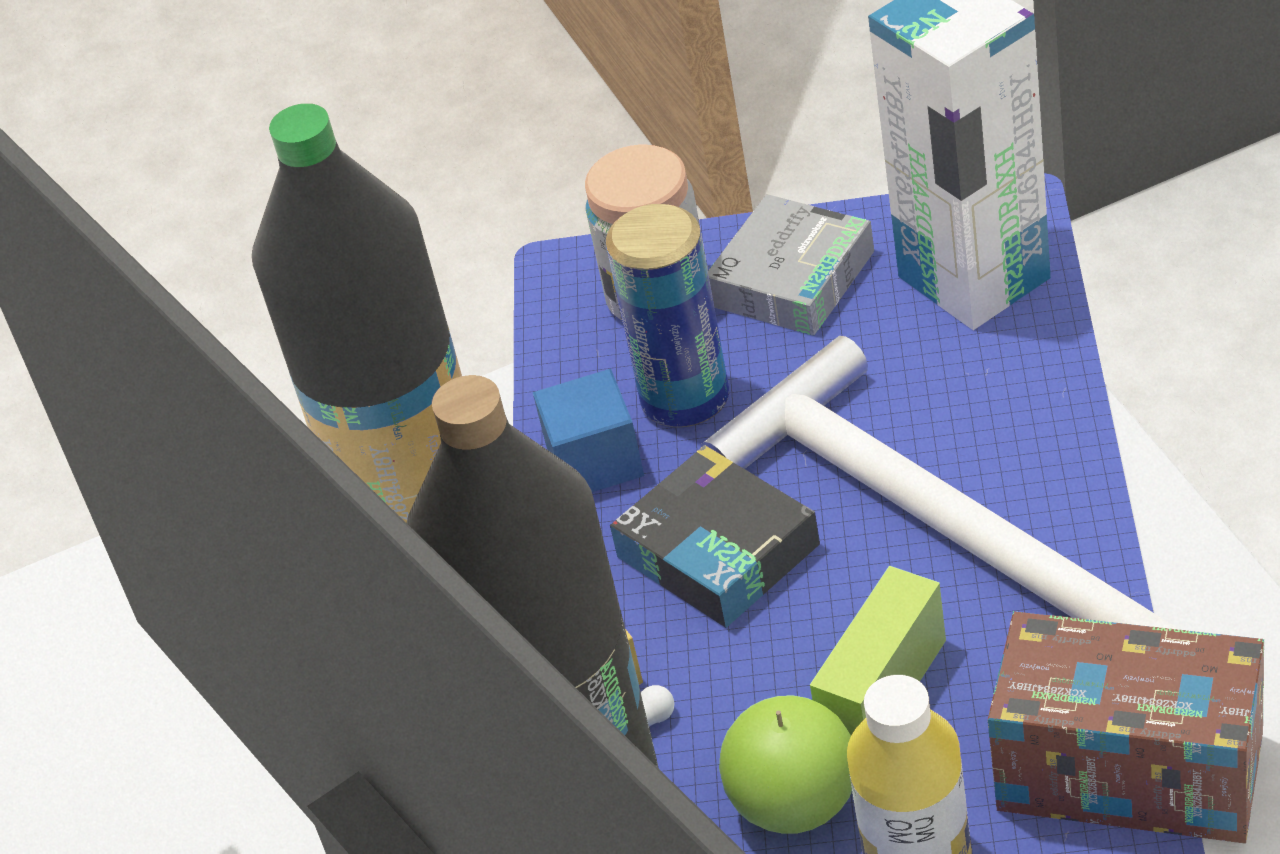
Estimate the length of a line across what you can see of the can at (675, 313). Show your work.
Real size ≈ 5.2 cm
Edge pixels: (623, 325), (713, 306)
Size in the image = √((713 − 623)² + (325 − 306)²) = 92 px
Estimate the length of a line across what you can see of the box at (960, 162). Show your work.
Real size ≈ 9.0 cm
Edge pixels: (886, 167), (1042, 158)
Size in the image = √((1042 − 886)² + (167 − 158)²) = 156 px
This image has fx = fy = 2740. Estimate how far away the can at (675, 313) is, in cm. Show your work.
Depth = focal length × real size / size in the image = 2740 × 5.2 / 92 = 154.9 cm
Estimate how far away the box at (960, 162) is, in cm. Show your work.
Depth = focal length × real size / size in the image = 2740 × 9.0 / 156 = 158.1 cm
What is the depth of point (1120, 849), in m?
1.35
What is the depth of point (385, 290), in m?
1.39
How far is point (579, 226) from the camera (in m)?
3.17
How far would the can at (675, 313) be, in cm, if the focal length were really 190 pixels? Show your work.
Depth = focal length × real size / size in the image = 190 × 5.2 / 92 = 10.7 cm
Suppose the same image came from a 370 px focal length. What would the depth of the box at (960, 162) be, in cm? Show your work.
Depth = focal length × real size / size in the image = 370 × 9.0 / 156 = 21.3 cm
